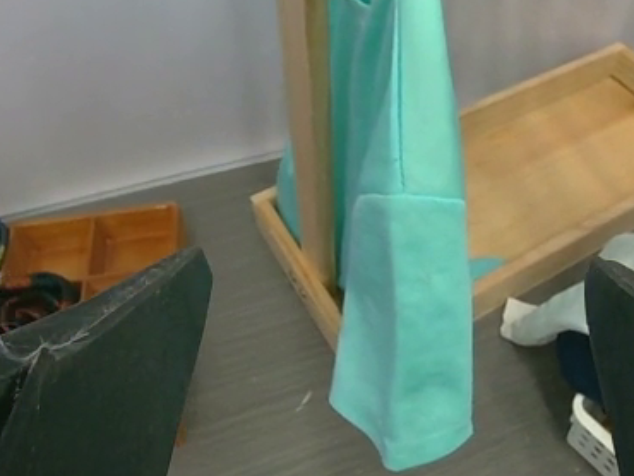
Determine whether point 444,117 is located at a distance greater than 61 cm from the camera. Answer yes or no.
no
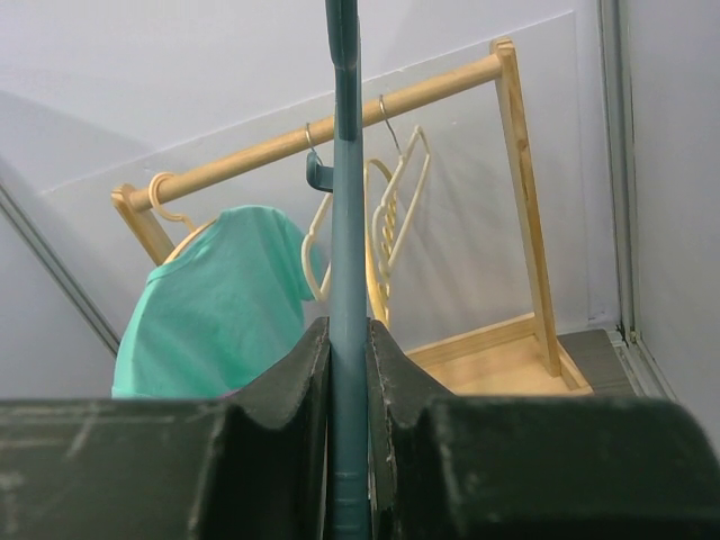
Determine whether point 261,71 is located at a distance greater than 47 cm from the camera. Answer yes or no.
yes
